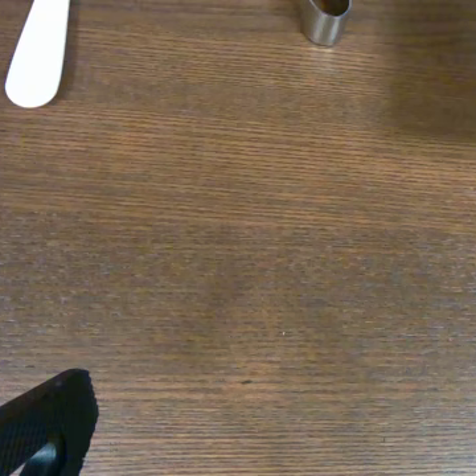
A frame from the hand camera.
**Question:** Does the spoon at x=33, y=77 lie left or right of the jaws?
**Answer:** The answer is left.

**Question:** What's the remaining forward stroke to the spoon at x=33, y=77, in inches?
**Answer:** Approx. 5.2 inches.

